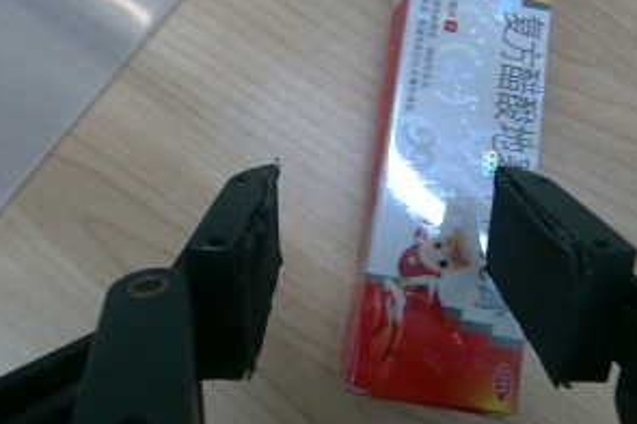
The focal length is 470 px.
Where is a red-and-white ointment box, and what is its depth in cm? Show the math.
Pixel: (435, 338)
Edge pixels: (378, 150), (535, 163)
Size in the image = sqrt((535 - 378)**2 + (163 - 150)**2) = 158 px
True size ~ 4.0 cm
Distance = focal length * true size / size in the image = 470 * 4.0 / 158 = 11.9 cm
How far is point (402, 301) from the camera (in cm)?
11.2
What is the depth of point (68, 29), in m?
0.15
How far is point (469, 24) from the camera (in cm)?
12.7
